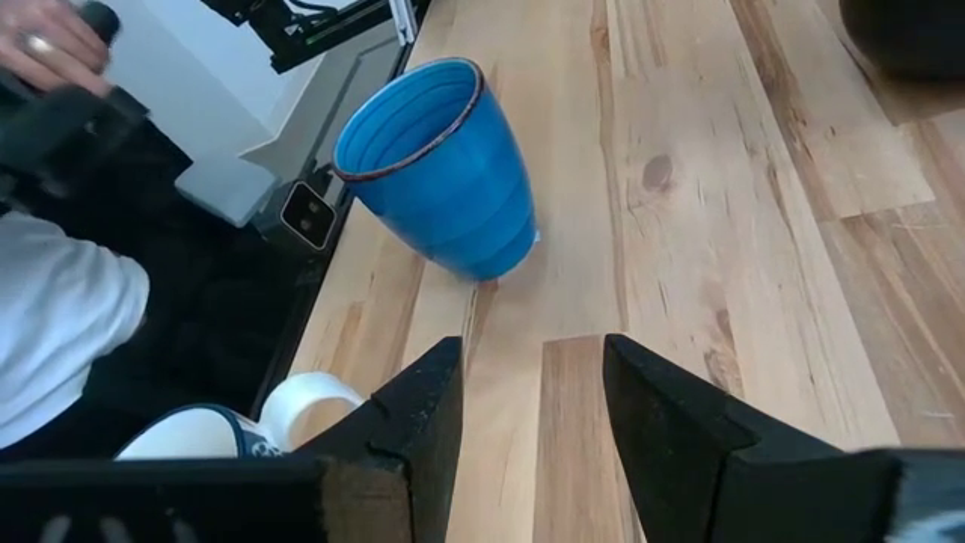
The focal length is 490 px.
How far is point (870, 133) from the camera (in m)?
0.239
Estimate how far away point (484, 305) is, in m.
0.287
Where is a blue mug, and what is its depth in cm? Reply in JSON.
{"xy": [438, 166], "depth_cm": 22.0}
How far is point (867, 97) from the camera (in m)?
0.252
